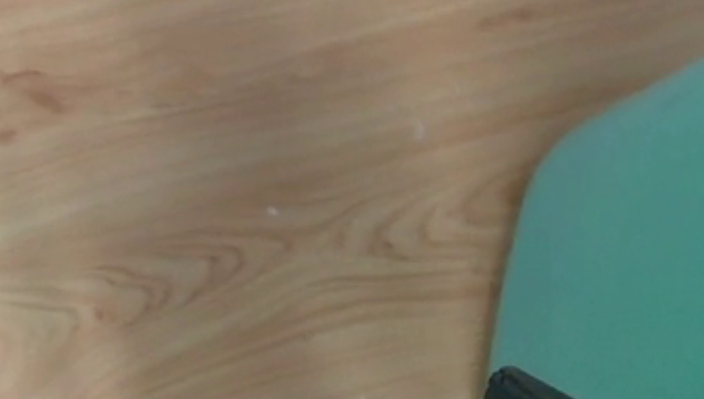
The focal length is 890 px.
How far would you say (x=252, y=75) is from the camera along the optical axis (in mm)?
338

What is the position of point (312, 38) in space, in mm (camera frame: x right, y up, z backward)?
(-16, 61, -345)

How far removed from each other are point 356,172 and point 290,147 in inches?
1.05

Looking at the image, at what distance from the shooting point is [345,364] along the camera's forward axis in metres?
0.333

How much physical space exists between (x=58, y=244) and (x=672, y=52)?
0.251 metres

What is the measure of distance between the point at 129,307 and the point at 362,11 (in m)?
0.143

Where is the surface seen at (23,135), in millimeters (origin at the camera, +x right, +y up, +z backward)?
(-120, 24, -315)

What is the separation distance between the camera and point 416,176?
34.8 centimetres

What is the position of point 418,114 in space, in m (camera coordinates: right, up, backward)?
(0.023, 0.032, -0.351)

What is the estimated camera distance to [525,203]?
0.351 meters

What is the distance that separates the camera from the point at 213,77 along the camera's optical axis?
335 mm

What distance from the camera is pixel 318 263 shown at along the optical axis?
13.20 inches

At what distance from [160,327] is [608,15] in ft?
0.701

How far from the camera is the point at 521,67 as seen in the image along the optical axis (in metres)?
0.364

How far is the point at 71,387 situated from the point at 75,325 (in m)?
0.022

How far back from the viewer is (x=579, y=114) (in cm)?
36.7

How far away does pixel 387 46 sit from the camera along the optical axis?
0.352 metres
